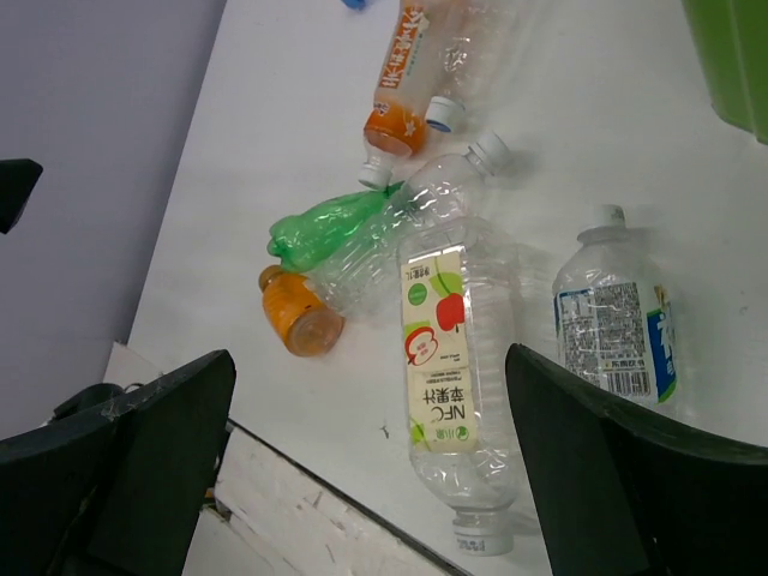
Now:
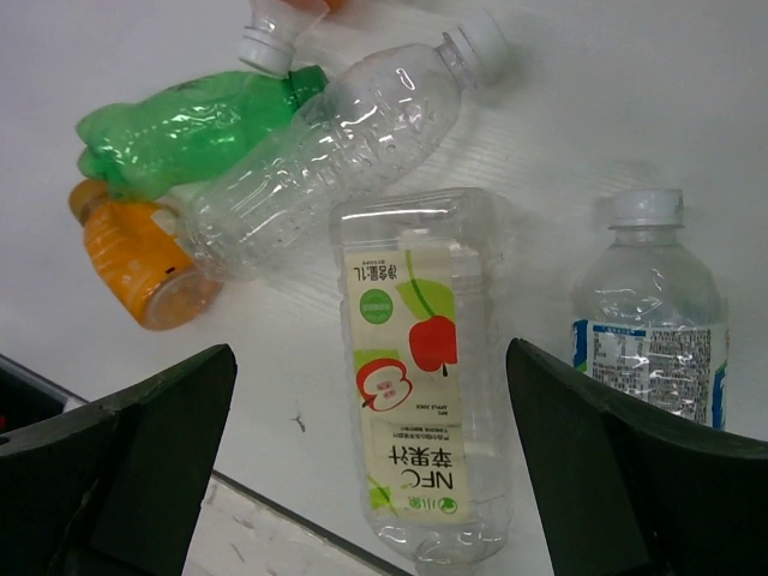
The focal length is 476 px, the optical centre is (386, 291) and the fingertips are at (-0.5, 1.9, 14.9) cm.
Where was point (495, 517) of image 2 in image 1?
[496, 444]
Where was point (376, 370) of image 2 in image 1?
[416, 336]
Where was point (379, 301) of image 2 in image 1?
[419, 290]
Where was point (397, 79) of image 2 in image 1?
[439, 172]
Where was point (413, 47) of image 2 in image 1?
[449, 155]
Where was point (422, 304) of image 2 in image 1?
[444, 287]
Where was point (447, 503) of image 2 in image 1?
[461, 431]
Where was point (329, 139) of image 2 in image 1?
[401, 211]
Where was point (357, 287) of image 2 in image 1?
[406, 284]
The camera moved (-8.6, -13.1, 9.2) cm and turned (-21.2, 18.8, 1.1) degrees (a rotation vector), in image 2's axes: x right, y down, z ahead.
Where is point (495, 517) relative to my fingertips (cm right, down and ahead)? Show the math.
Same point in image 1: (496, 444)
Lens distortion: small
Without the rotation = (496, 444) rotated by (21.2, -18.8, -1.1) degrees = (336, 260)
Shift in y = 260 − 517 = -257 px
Pixels from centre = 260 − 291 = -31 px
Depth = (focal length × move down − pixels from centre × move ahead) ÷ shift = (476 × (-13.1) − (-31) × 9.2) ÷ (-257) = (-6235.6 − (-285.2)) ÷ (-257) = -5950.4 ÷ (-257) = 23.2 cm
Right of the camera = (x − centre x) × depth ÷ focal length = (495 − 386) × 23.2 ÷ 476 = 5.3 cm
Down from the camera = (y − centre y) × depth ÷ focal length = (517 − 291) × 23.2 ÷ 476 = 11.0 cm
Offset = (right, down, depth) − fingertips = (5.3, 11.0, 23.2) − (-0.5, 1.9, 14.9) = (5.8, 9.1, 8.3) cm
If I closed now, would that point be between the fingertips? no
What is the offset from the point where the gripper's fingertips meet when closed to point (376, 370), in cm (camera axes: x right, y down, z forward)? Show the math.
Same point in image 1: (416, 336)
Lens distortion: small
Without the rotation = (416, 336) rotated by (21.2, -18.8, -1.1) degrees = (252, 154)
Shift in y = 154 − 370 = -216 px
Pixels from centre = 154 − 291 = -137 px
Depth = (focal length × move down − pixels from centre × move ahead) ÷ shift = (476 × (-13.1) − (-137) × 9.2) ÷ (-216) = (-6235.6 − (-1260.4)) ÷ (-216) = -4975.2 ÷ (-216) = 23.0 cm
Right of the camera = (x − centre x) × depth ÷ focal length = (376 − 386) × 23.0 ÷ 476 = -0.5 cm
Down from the camera = (y − centre y) × depth ÷ focal length = (370 − 291) × 23.0 ÷ 476 = 3.8 cm
Offset = (right, down, depth) − fingertips = (-0.5, 3.8, 23.0) − (-0.5, 1.9, 14.9) = (0.0, 1.9, 8.1) cm
If I closed now, would that point be between the fingertips? no
